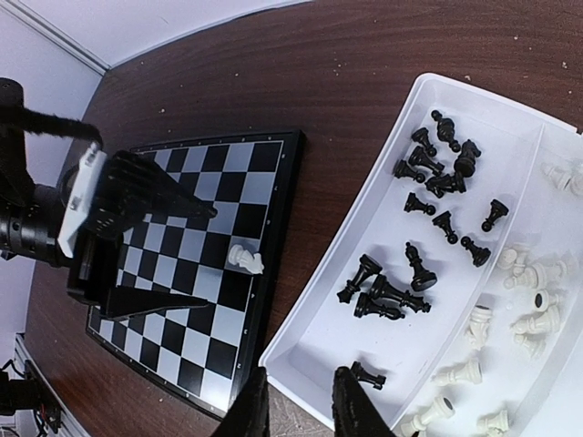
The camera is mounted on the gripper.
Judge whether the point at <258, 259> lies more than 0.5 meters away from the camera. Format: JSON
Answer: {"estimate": false}
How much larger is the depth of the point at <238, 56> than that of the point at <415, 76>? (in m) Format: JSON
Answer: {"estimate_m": 0.121}
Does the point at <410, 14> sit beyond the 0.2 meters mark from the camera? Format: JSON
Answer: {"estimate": true}
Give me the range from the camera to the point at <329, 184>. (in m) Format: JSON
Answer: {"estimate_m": 0.272}
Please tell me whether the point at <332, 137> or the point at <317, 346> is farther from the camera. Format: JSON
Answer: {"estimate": "point at <332, 137>"}
